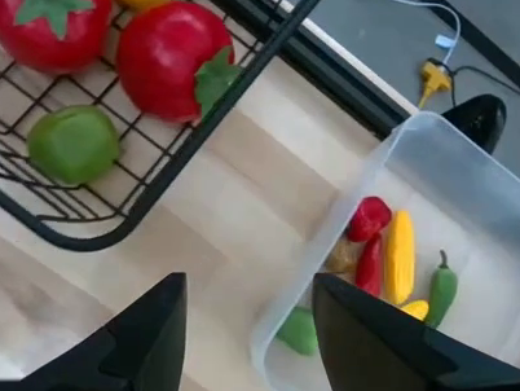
So how far away from us is the red pepper at (373, 214) in this picture? Reply in plain English. Answer: The z-distance from the camera to the red pepper at (373, 214) is 279 millimetres.
Okay, the green fruit at (71, 137) versus the yellow pepper at (399, 271): which one's closer to the camera? Reply in plain English. Answer: Of the yellow pepper at (399, 271) and the green fruit at (71, 137), the one nearer the lens is the green fruit.
open gripper how much for the green fruit at (71, 137)? Reply in plain English. Answer: The width across the green fruit at (71, 137) works out to 50 millimetres.
